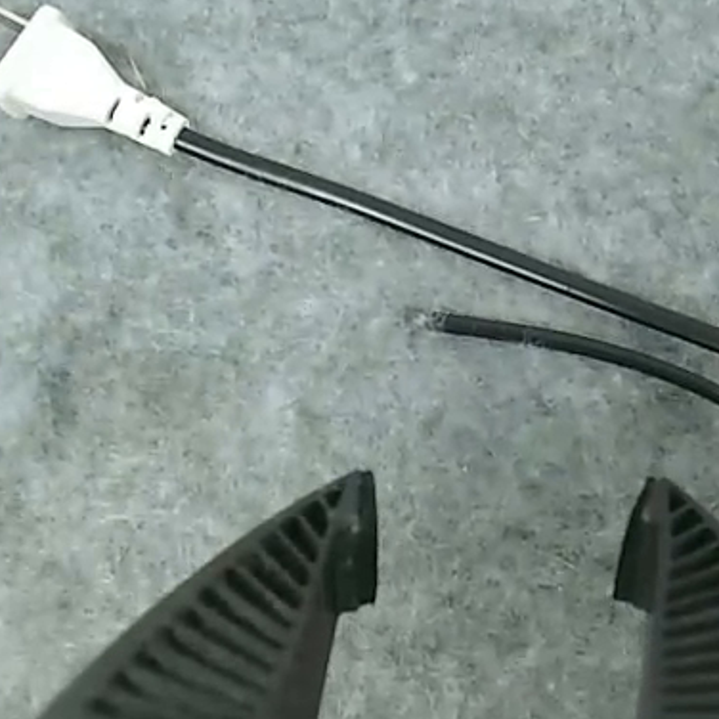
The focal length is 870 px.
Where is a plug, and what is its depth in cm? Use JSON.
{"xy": [54, 77], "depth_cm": 18.8}
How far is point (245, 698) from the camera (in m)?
0.09
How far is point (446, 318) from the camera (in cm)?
18.9
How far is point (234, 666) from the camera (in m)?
0.09
